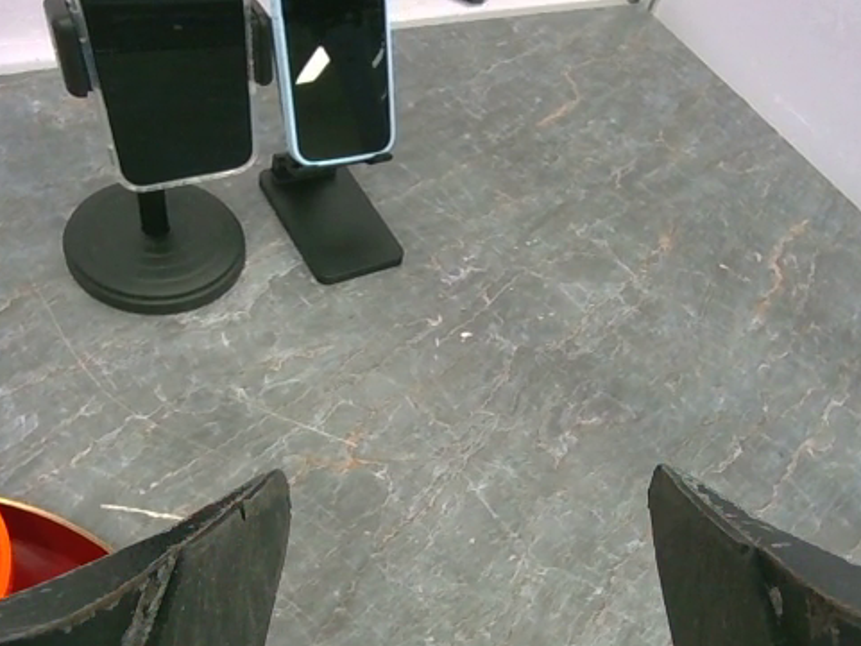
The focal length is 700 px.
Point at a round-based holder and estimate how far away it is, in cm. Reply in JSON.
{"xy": [142, 258], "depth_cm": 44.8}
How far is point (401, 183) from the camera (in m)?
0.573
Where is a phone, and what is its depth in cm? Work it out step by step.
Location: (163, 29)
Endpoints: (92, 79), (249, 71)
Span in pixels = √((249 - 92)² + (79 - 71)²) = 157 px
Actual span ≈ 7.1 cm
Depth = focal length × actual span / span in pixels = 700 × 7.1 / 157 = 31.7 cm
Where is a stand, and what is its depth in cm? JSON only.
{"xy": [342, 237], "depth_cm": 51.5}
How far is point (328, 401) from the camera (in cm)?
44.7
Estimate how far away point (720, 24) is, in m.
0.831
